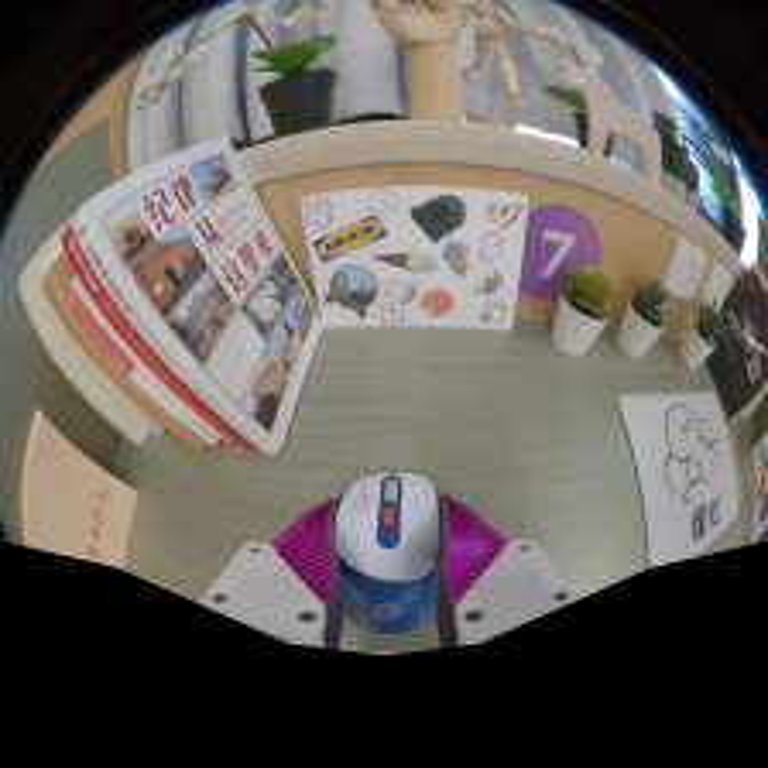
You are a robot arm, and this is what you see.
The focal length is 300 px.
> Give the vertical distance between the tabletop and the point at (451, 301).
Its height is 0.03 metres.
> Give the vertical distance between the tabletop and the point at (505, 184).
Its height is 0.15 metres.
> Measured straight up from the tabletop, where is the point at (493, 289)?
Its height is 0.05 metres.
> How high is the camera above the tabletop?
The camera is at 0.22 metres.
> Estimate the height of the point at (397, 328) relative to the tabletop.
It's 0.00 metres up.
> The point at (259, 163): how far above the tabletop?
It's 0.19 metres up.
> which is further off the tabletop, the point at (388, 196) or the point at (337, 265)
It's the point at (388, 196).
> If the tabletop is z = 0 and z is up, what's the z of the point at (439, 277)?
It's 0.06 metres up.
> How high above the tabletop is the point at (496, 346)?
It's 0.00 metres up.
